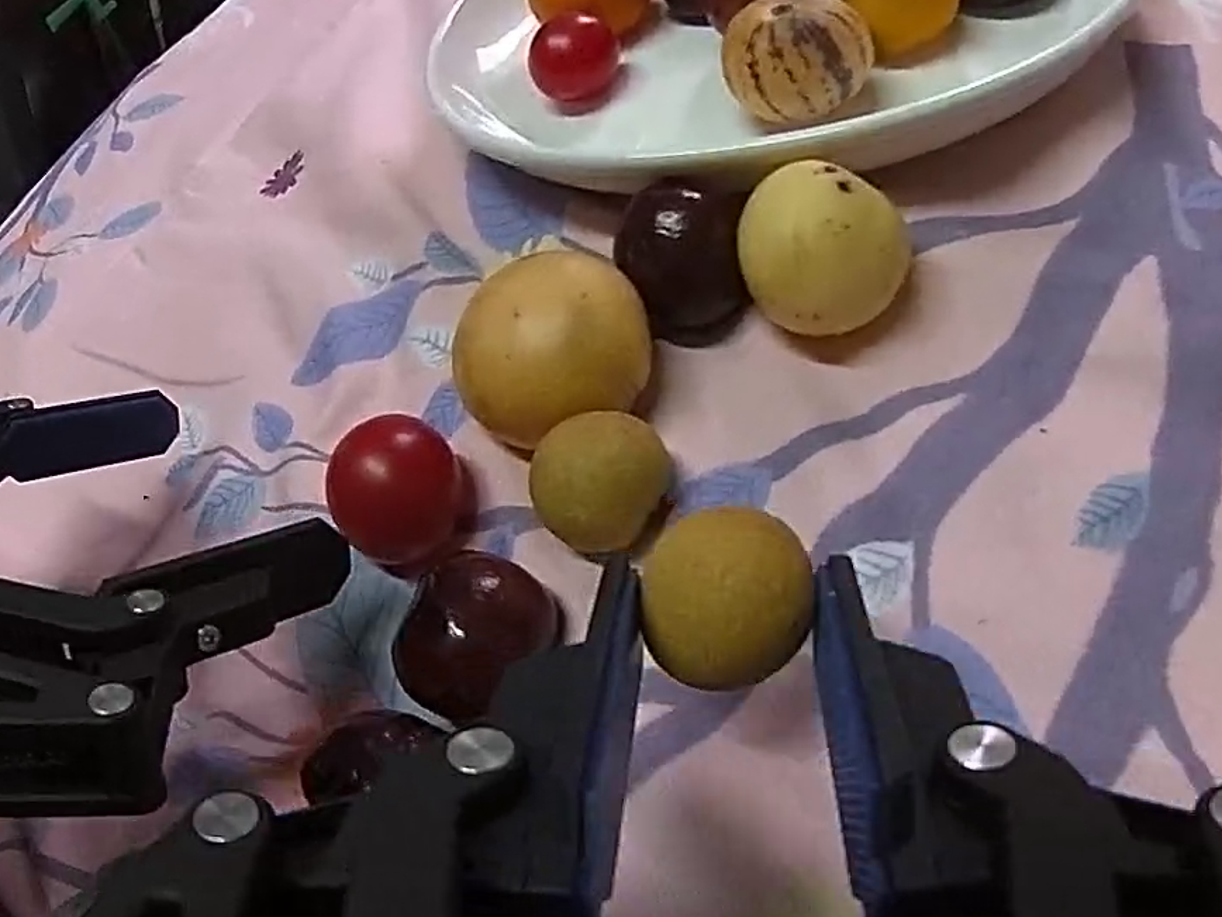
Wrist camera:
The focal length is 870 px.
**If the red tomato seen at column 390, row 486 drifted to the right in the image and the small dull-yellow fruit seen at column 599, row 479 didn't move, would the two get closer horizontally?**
yes

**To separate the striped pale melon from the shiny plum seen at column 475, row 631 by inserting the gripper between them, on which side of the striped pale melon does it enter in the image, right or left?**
left

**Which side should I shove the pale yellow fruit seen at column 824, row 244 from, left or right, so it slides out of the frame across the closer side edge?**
left

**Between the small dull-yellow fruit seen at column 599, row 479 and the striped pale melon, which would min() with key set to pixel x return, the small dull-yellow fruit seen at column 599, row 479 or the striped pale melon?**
the small dull-yellow fruit

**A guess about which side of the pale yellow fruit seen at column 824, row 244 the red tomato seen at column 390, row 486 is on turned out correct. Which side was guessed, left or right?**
left

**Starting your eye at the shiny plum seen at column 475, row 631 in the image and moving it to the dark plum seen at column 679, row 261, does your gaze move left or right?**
right

